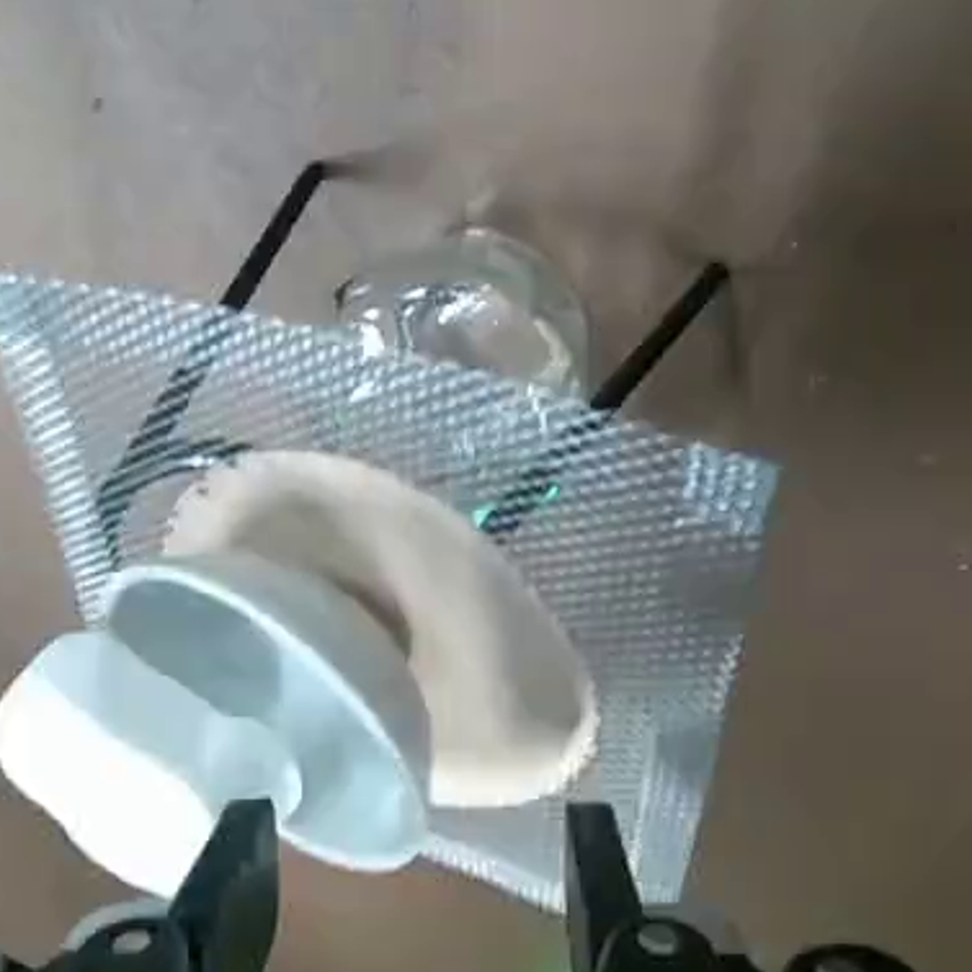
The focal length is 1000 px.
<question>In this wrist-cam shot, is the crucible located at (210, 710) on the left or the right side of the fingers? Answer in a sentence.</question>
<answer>The lateral correction needed for the crucible located at (210, 710) is to the left.</answer>
